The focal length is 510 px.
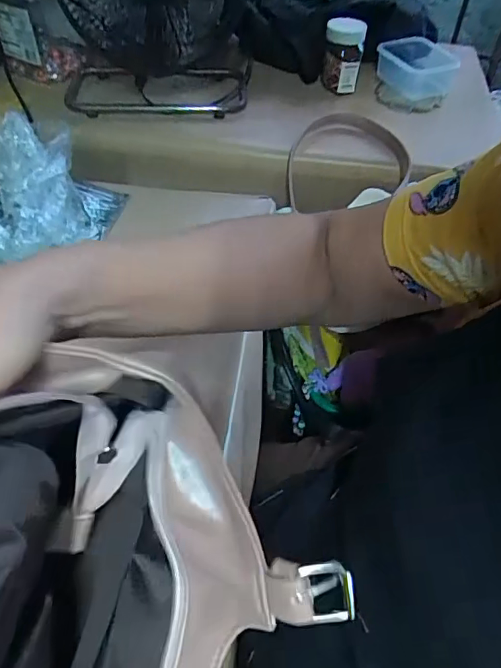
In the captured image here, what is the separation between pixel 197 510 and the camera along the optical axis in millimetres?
256

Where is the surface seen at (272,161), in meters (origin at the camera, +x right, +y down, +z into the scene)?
(0.035, -0.270, 0.791)

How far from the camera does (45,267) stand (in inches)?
9.17

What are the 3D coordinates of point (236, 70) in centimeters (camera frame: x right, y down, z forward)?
(-2.5, -47.8, 91.7)

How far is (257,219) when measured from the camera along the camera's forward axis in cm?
35.1

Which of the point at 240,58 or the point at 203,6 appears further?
the point at 240,58

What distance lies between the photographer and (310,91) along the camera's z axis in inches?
36.03

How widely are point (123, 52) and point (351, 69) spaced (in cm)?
39.0

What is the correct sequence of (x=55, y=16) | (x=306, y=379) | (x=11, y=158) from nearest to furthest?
1. (x=11, y=158)
2. (x=306, y=379)
3. (x=55, y=16)

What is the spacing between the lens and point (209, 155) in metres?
0.805

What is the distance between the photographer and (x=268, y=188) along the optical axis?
0.837m

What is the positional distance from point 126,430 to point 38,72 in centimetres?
85.6

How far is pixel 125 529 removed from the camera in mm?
292

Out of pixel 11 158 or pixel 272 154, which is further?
pixel 272 154

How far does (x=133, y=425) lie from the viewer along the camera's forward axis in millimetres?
265

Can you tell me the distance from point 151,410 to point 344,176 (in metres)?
0.612

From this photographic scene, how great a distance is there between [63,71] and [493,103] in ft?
2.889

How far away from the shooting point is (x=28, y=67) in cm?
87.9

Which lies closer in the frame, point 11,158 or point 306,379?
point 11,158

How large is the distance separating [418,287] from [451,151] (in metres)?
0.944

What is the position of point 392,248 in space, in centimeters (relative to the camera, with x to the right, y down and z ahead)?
(8.5, -5.1, 30.2)

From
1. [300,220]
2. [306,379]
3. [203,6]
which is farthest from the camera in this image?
[203,6]

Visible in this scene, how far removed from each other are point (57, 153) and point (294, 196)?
0.357 metres
